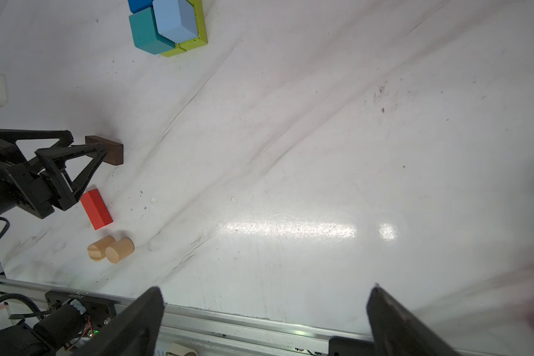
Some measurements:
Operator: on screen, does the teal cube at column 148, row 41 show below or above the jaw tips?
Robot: above
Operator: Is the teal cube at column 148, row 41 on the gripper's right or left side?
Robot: left
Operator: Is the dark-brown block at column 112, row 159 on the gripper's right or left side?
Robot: left
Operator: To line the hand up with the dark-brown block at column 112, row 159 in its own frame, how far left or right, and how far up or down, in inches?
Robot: 8.8 in left, then 1.2 in down
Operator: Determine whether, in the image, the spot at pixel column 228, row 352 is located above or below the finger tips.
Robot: below
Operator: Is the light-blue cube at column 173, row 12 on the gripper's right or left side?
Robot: left
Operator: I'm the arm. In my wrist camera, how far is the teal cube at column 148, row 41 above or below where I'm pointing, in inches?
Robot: 4.3 in up
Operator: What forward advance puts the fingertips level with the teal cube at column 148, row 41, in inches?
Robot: 8.0 in
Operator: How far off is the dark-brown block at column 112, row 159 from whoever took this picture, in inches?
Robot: 12.5 in
